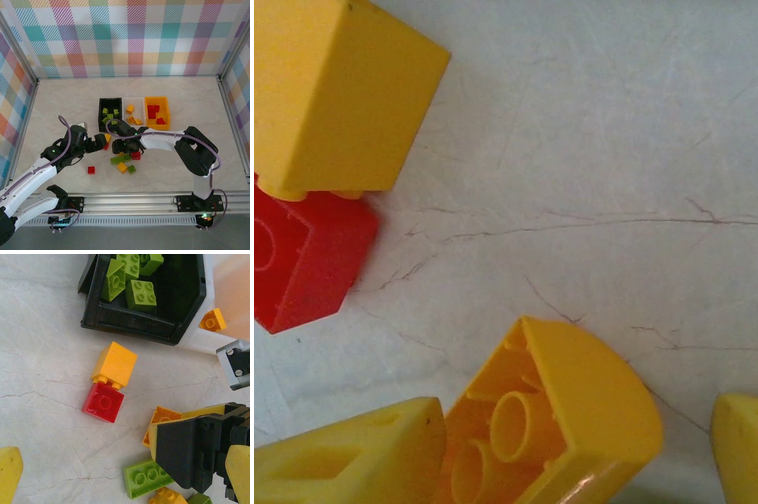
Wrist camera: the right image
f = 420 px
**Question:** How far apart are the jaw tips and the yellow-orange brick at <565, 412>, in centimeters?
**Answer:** 2.5

